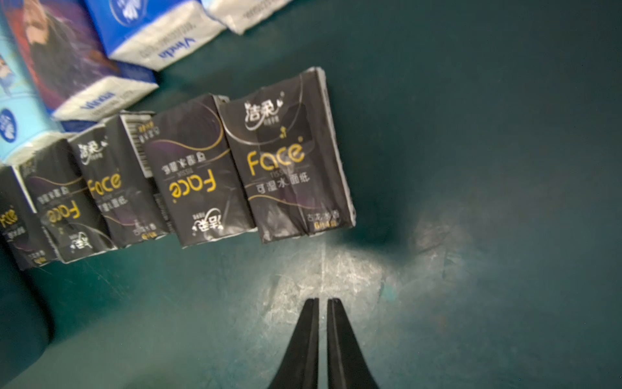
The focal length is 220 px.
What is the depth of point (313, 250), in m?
0.12
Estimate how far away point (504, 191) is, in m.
0.10
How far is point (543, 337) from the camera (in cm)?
10.6
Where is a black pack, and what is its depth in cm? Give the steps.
Location: (279, 128)
Edges: (237, 167), (336, 146)
Apparent size = sqrt((336 - 237)**2 + (167 - 146)**2) = 101 px
Real size ~ 4.5 cm
Depth = focal length * real size / apparent size = 220 * 4.5 / 101 = 9.8 cm
